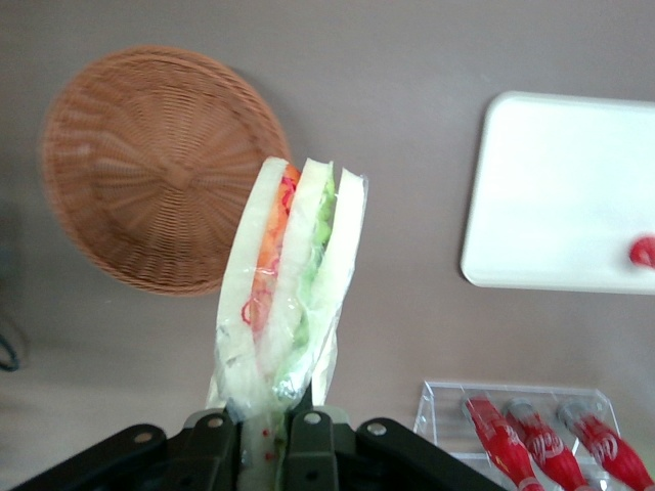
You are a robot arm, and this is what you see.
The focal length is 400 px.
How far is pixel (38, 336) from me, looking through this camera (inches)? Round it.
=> Seen from the camera, pixel (38, 336) lies at a depth of 23in.
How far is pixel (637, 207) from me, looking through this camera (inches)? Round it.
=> Seen from the camera, pixel (637, 207) lies at a depth of 23in.
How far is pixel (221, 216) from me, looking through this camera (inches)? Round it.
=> Seen from the camera, pixel (221, 216) lies at a depth of 21in.
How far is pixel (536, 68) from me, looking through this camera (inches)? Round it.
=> Seen from the camera, pixel (536, 68) lies at a depth of 20in.
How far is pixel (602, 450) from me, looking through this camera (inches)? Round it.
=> Seen from the camera, pixel (602, 450) lies at a depth of 23in.
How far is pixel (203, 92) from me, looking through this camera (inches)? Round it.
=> Seen from the camera, pixel (203, 92) lies at a depth of 19in.
